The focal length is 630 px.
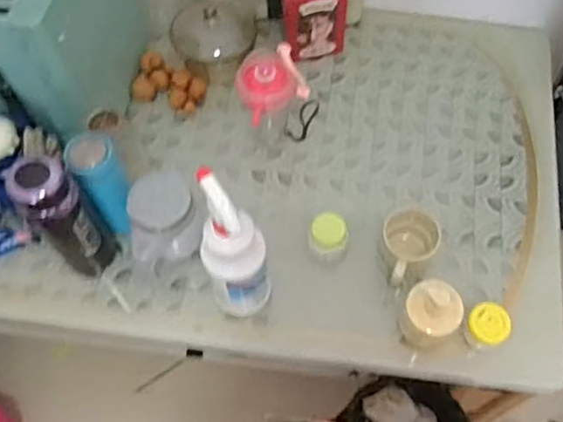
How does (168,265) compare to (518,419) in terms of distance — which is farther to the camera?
(518,419)

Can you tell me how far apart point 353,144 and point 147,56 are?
0.391 metres

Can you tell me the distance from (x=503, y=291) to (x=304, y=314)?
1.026 feet

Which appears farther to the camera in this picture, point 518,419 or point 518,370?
point 518,419

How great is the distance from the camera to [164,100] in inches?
43.04

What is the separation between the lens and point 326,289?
1003 mm

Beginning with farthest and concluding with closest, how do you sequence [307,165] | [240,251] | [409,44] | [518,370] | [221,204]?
[409,44], [307,165], [518,370], [240,251], [221,204]

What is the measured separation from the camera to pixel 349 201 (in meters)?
1.016

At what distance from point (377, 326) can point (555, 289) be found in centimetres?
27.8

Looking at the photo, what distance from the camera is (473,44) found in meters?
1.169

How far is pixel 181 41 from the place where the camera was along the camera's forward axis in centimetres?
109.0

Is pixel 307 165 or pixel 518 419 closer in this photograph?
pixel 307 165

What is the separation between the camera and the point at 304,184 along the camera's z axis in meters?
1.039

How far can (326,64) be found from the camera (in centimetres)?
115.1

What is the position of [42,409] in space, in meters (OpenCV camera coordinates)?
(-0.476, 0.396, 1.279)

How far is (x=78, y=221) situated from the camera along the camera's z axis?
84.6 centimetres

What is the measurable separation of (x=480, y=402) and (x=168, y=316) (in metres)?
0.656

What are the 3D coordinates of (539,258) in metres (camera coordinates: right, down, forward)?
(0.407, 0.075, 0.967)

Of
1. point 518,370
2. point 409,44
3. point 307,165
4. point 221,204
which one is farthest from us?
point 409,44

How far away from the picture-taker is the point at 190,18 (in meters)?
1.076

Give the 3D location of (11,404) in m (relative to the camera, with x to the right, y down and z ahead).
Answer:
(-0.529, 0.380, 1.265)

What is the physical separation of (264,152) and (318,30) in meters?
0.238

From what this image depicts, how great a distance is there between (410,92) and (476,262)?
335mm
